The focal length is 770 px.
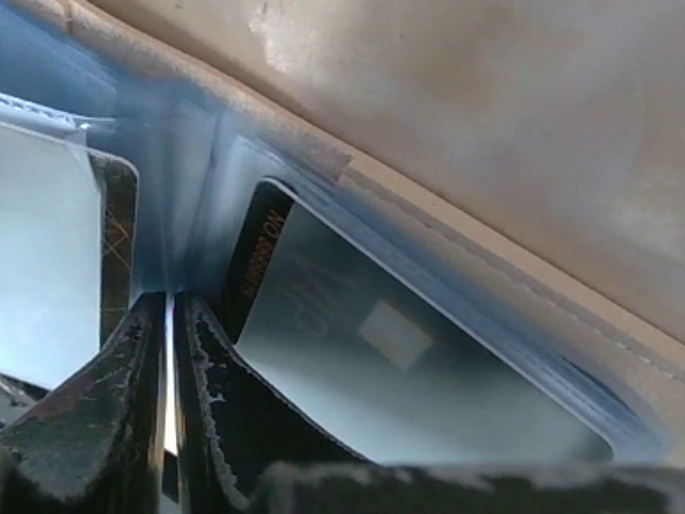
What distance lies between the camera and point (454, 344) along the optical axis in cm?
10.6

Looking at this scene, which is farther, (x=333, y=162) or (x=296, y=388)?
(x=296, y=388)

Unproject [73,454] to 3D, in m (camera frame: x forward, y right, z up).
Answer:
(0.072, -0.026, -0.019)

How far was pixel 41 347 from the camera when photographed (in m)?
0.141

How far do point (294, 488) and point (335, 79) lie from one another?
6.8 cm

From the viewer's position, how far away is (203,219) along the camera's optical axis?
11.7cm

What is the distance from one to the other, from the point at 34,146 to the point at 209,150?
0.082 feet

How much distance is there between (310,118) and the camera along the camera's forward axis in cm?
10.0

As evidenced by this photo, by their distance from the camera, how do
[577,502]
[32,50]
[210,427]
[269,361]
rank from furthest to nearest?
1. [269,361]
2. [32,50]
3. [210,427]
4. [577,502]

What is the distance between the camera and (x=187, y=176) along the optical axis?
0.111 m

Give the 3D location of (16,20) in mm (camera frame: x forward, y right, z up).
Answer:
(104, -47, 34)

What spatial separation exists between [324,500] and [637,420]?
0.268ft

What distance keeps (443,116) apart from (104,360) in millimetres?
54

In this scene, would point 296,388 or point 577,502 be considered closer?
point 577,502

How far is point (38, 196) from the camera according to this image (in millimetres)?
110

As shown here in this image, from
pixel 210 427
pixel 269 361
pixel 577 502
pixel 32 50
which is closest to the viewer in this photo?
pixel 577 502

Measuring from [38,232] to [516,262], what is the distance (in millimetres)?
71

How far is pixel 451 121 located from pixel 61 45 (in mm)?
56

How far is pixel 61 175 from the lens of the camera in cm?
10.7

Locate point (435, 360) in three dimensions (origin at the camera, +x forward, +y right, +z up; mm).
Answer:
(110, 12, -14)

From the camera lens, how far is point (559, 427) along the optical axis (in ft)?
0.349

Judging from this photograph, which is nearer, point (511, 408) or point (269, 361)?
point (511, 408)

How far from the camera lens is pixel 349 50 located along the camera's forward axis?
89 mm
